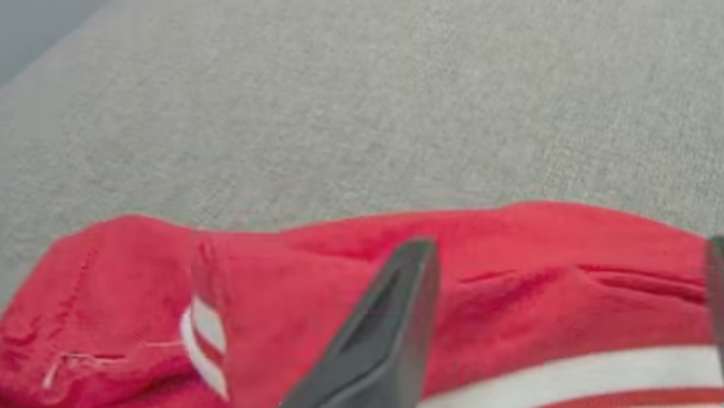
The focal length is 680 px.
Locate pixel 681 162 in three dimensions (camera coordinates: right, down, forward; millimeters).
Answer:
(121, -16, 239)

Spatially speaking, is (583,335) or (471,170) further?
(471,170)

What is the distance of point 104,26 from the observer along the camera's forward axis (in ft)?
1.181

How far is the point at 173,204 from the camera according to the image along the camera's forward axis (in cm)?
25.8

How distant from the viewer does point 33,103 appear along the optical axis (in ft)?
1.053

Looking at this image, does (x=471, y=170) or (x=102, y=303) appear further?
(x=471, y=170)

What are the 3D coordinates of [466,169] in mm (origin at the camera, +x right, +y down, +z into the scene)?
(38, -13, 248)

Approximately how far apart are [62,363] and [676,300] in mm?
149

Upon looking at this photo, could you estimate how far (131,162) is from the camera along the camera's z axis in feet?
0.915

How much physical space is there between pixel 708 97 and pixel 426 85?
12.1cm

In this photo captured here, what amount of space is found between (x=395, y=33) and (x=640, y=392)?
0.224m

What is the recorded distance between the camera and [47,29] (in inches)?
24.36

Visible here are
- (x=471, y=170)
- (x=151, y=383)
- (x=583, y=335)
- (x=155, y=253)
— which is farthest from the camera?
(x=471, y=170)

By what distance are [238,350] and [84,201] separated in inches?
5.38

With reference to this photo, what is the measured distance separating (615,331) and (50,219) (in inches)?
8.01

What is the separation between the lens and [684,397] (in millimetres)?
130

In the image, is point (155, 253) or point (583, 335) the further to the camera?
point (155, 253)

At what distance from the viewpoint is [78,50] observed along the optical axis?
0.348m

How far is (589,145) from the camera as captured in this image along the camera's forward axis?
0.250m

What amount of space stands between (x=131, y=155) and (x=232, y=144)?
0.037 meters

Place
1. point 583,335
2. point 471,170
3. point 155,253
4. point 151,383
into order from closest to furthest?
point 583,335 < point 151,383 < point 155,253 < point 471,170

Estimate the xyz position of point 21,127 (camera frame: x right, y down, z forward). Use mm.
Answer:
(-131, -30, 308)

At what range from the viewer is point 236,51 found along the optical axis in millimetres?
324
